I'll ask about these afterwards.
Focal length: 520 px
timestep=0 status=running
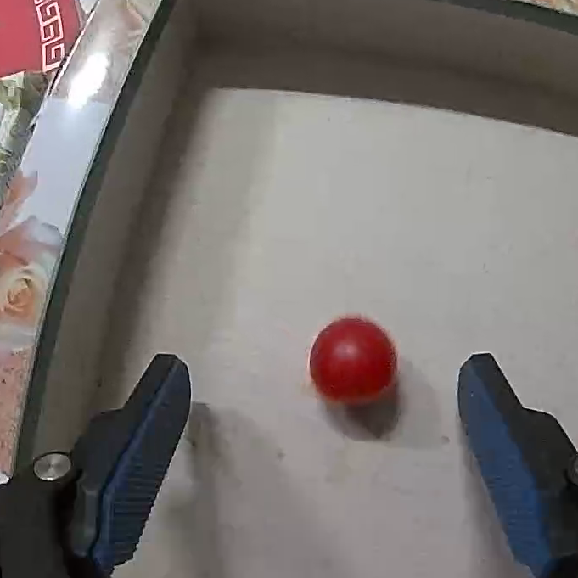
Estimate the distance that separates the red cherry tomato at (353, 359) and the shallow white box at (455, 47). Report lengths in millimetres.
The straight-line distance between the red cherry tomato at (353, 359) and the shallow white box at (455, 47) is 100 millimeters.
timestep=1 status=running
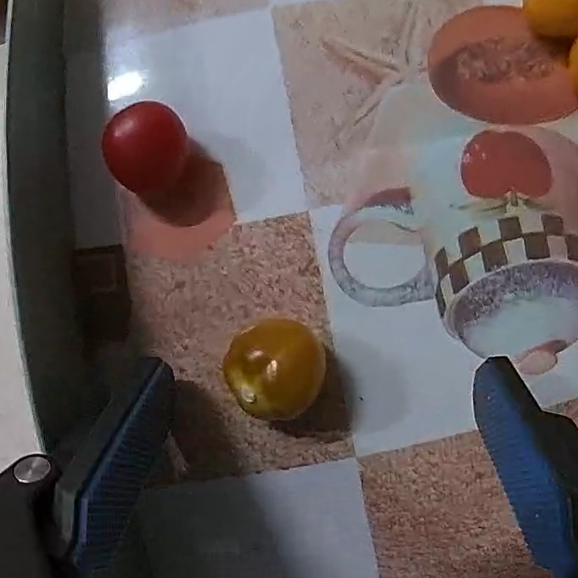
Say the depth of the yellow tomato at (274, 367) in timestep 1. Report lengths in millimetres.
Judging by eye, the yellow tomato at (274, 367) in timestep 1 is 108 millimeters from the camera.
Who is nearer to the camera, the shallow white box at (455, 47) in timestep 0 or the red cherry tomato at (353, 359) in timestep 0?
Between the shallow white box at (455, 47) in timestep 0 and the red cherry tomato at (353, 359) in timestep 0, the lens is nearest to the red cherry tomato.
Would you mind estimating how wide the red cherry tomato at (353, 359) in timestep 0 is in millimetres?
The true width of the red cherry tomato at (353, 359) in timestep 0 is 21 millimeters.
